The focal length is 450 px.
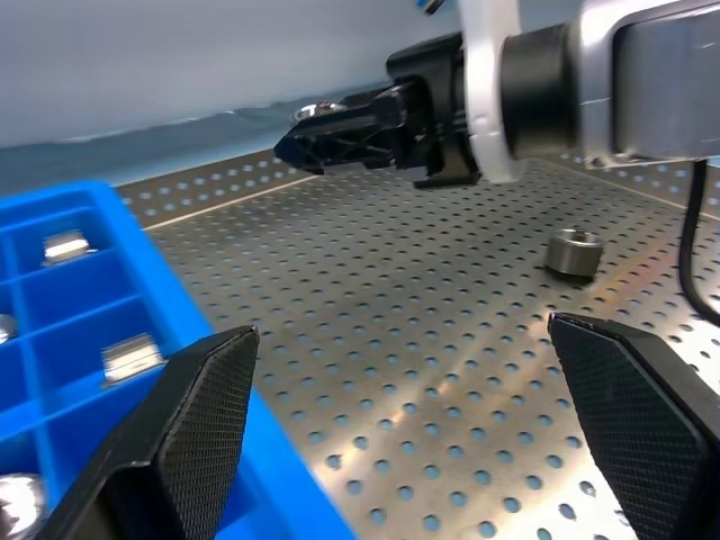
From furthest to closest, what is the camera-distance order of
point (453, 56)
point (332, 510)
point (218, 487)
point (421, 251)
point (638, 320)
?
1. point (421, 251)
2. point (638, 320)
3. point (453, 56)
4. point (332, 510)
5. point (218, 487)

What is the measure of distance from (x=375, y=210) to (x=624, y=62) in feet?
0.886

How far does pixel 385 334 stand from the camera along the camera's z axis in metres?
0.268

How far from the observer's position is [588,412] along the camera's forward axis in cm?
8.8

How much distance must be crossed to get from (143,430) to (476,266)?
28.9 centimetres

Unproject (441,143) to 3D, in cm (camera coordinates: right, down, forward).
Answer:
(3.3, -5.3, 17.6)

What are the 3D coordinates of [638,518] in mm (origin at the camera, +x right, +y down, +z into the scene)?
(46, 40, 73)

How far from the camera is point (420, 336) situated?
0.875ft

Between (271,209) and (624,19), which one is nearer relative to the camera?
(624,19)

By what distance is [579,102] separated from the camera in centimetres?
14.4

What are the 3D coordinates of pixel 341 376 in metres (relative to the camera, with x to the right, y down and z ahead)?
(-0.010, 0.056, 0.244)

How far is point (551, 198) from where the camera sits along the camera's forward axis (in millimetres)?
411

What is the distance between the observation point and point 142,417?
6.6 cm

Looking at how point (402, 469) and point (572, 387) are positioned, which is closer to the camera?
point (572, 387)

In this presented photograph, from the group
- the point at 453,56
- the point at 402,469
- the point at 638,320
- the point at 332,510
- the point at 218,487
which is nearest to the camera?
the point at 218,487

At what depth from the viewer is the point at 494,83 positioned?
0.154 metres

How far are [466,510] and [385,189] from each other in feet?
0.999

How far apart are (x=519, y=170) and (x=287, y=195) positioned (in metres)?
0.284

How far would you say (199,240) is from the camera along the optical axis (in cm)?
35.9

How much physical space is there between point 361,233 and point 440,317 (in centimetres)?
11.4

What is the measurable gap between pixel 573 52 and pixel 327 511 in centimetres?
15.5

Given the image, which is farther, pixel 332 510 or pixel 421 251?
pixel 421 251

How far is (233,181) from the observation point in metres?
0.417
